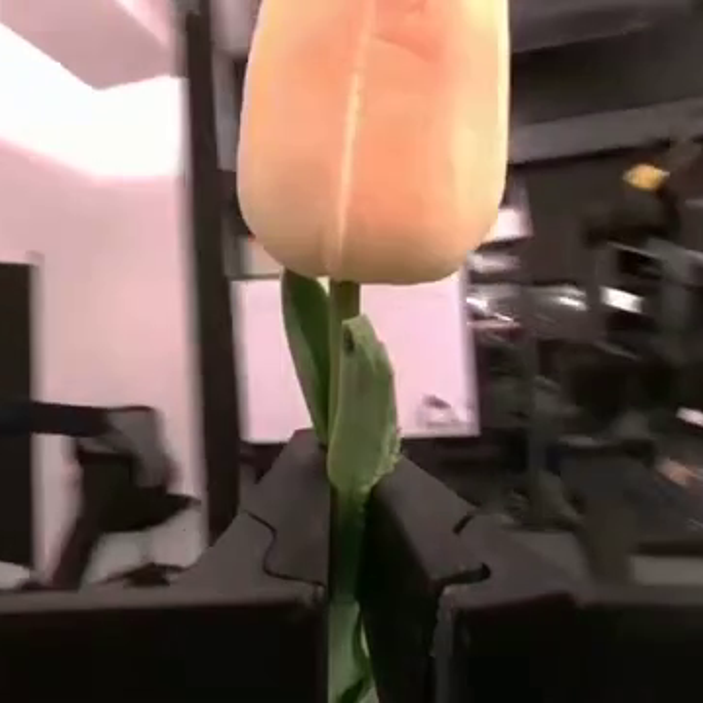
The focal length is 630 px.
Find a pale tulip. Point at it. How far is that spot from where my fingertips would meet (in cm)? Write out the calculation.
Where the fingertips would meet: at (352, 459), depth ≈ 10.9 cm
Pale tulip: at (377, 84), depth ≈ 8.3 cm
Forward = object depth - fingertip depth = 8.3 - 10.9 = -2.6 cm
Right of the fingertips ≈ 0.1 cm
Down from the fingertips ≈ -5.4 cm
Total distance = √(forward² + right² + down²) = √((-2.6)² + 0.1² + (-5.4)²) = 6.0 cm
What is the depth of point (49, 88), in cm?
299.8
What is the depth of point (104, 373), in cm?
328.6
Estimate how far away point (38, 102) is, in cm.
294.0
